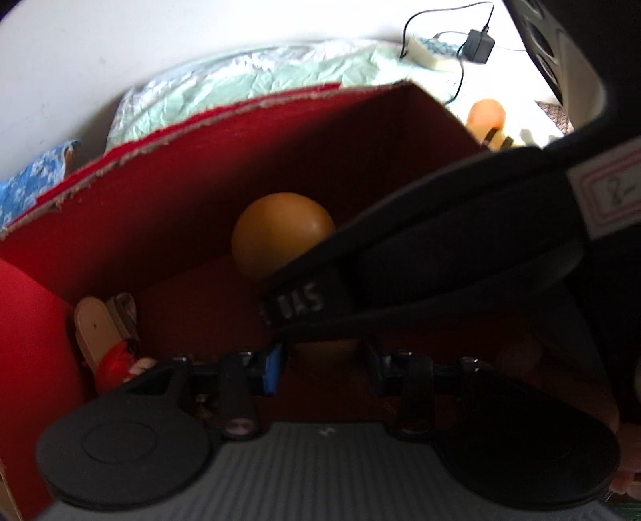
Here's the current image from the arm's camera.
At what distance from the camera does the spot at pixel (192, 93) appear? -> 33.9 cm
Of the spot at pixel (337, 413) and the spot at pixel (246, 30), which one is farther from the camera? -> the spot at pixel (246, 30)
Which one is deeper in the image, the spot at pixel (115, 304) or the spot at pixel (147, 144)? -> the spot at pixel (115, 304)
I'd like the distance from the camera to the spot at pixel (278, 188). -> 19.6 cm
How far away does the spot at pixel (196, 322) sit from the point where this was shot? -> 20.7 cm
